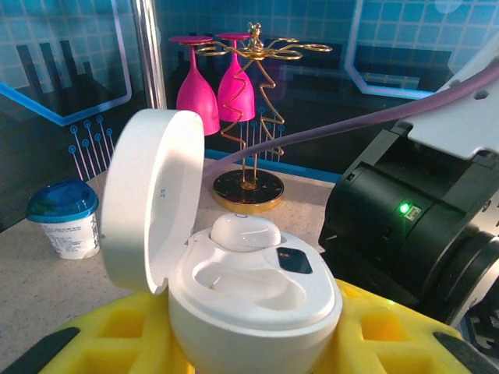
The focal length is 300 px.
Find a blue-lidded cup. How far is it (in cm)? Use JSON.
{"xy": [63, 206], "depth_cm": 43.8}
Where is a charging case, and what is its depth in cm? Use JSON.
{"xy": [267, 334], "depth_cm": 5.2}
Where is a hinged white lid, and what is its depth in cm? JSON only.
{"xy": [144, 208], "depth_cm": 4.9}
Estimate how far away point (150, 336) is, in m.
0.058
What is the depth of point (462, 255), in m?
0.139
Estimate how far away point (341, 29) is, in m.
0.620
